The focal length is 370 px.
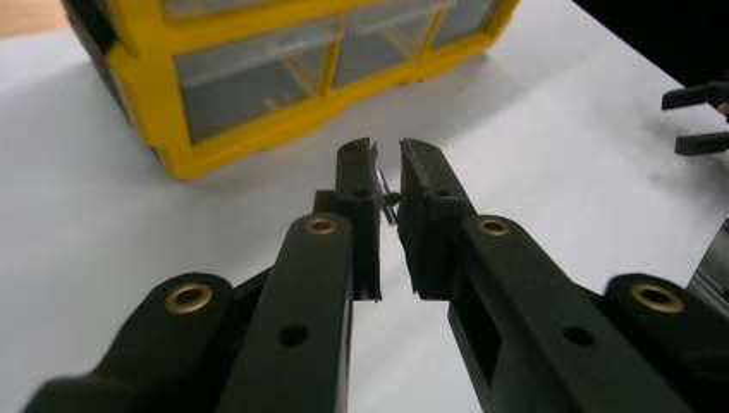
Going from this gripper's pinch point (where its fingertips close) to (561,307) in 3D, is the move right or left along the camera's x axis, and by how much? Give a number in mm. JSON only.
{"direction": "right", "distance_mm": 26}

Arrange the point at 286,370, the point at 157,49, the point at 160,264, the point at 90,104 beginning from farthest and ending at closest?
the point at 90,104 > the point at 160,264 > the point at 157,49 > the point at 286,370

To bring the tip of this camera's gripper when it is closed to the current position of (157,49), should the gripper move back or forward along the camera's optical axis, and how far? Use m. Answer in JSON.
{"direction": "forward", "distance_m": 0.067}

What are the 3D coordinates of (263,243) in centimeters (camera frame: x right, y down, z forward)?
(-7.1, 2.6, 26.3)

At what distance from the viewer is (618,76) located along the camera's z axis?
522 mm

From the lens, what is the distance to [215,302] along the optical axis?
0.062 meters

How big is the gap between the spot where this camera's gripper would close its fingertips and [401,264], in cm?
18.4

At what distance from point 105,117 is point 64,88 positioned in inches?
1.66

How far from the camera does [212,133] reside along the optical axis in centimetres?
26.2

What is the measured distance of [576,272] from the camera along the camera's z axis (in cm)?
32.5

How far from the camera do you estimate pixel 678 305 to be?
0.062 meters

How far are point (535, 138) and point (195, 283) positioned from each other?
1.339 feet

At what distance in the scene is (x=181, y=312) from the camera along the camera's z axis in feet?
0.196

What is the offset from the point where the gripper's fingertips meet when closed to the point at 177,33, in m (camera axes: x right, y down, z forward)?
(-0.094, -0.079, 0.070)

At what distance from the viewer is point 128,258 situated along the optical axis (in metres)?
0.234

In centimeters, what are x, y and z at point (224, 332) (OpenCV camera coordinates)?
(-2.3, 2.0, 6.0)

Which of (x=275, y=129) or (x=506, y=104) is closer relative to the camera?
(x=275, y=129)

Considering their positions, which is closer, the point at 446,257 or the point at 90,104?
the point at 446,257

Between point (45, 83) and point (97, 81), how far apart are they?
0.109 ft

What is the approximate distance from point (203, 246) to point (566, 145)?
380 millimetres

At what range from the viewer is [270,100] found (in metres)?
0.278

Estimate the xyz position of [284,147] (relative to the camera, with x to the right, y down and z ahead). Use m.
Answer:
(-0.066, -0.049, 0.309)

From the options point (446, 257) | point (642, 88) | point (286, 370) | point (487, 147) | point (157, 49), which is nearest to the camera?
point (286, 370)

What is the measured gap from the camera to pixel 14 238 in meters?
0.224

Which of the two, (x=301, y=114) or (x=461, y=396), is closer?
(x=461, y=396)

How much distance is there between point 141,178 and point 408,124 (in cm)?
23.1

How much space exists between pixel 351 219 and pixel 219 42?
15.8 cm
